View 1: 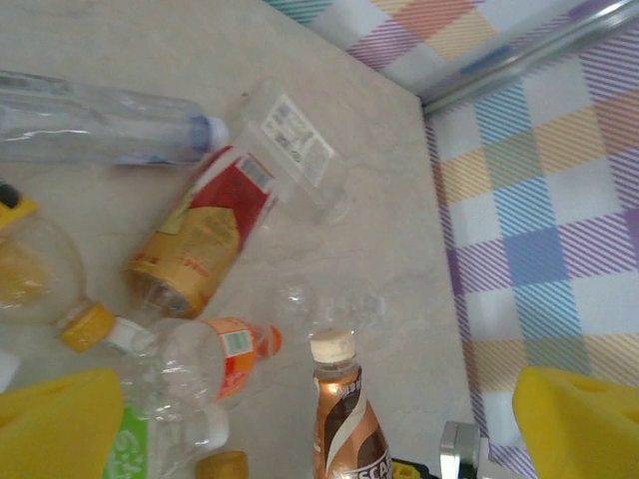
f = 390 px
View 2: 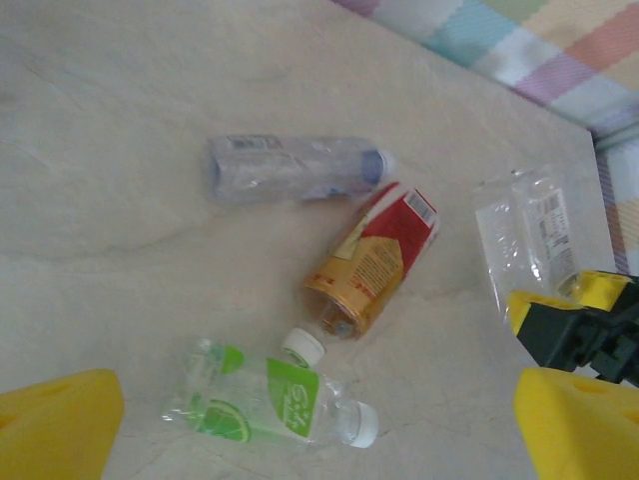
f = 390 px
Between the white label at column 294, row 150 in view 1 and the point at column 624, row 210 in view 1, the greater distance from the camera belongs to the point at column 624, row 210 in view 1.
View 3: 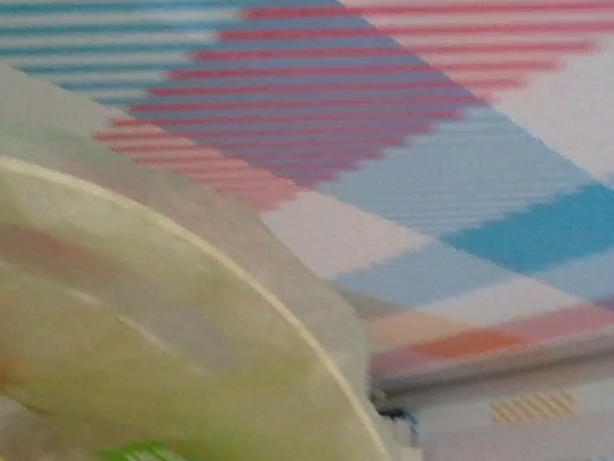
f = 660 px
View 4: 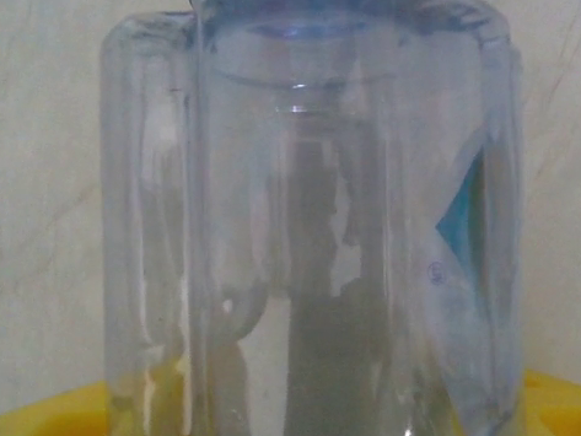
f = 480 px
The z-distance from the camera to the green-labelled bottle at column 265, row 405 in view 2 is 25 cm.
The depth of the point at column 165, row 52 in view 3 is 20 cm.
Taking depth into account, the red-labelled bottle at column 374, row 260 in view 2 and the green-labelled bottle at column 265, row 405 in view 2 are 14 cm apart.
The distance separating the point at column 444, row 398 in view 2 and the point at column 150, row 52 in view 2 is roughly 43 cm.
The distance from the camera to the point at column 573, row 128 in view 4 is 9 cm.
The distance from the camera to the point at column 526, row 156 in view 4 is 9 cm.
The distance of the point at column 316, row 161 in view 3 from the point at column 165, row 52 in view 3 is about 8 cm.
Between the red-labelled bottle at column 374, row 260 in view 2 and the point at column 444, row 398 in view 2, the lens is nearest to the red-labelled bottle at column 374, row 260 in view 2.
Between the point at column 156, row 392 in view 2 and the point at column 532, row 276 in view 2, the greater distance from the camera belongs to the point at column 532, row 276 in view 2.
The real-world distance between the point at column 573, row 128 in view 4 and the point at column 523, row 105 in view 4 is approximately 1 cm.
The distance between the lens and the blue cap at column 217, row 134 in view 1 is 34 cm.
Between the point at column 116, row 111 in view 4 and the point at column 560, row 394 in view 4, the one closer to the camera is the point at column 560, row 394 in view 4.
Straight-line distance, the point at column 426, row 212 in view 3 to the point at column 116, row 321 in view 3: 15 cm.
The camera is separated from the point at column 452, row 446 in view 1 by 26 cm.
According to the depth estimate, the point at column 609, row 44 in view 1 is 60 cm from the camera.
